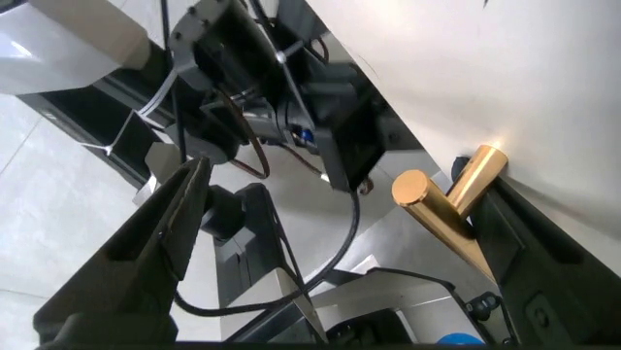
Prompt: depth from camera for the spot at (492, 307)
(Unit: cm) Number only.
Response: 50.7

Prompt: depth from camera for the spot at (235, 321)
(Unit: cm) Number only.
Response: 43.5

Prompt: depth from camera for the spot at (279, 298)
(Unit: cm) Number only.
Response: 41.8

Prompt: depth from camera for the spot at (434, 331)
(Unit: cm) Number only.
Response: 50.0

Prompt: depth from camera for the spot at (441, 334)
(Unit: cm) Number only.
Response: 49.1

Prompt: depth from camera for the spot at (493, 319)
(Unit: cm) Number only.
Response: 50.2

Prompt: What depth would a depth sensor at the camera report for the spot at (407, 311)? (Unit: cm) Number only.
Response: 54.2

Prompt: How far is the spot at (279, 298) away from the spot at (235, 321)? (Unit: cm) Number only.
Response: 7.7

